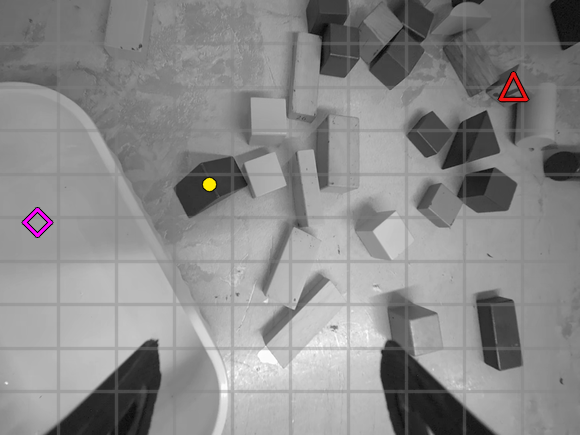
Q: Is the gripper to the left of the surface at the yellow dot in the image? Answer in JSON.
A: {"answer": false}
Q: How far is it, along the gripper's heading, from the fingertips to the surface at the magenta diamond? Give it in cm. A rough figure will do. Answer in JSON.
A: {"answer_cm": 11}
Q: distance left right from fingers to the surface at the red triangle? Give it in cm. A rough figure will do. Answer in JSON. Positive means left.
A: {"left_cm": -25}
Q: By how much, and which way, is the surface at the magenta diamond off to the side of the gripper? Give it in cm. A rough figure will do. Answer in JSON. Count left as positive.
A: {"left_cm": 18}
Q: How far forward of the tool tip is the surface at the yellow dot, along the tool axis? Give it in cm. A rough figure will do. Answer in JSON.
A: {"answer_cm": 12}
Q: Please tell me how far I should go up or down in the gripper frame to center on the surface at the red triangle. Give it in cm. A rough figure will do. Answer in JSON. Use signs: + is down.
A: {"down_cm": -7}
